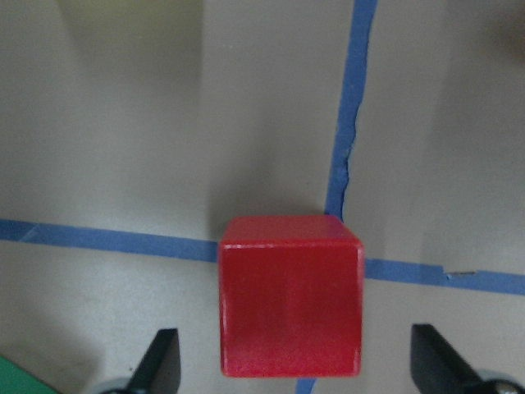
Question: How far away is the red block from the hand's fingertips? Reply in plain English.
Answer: Looks like 47 mm.

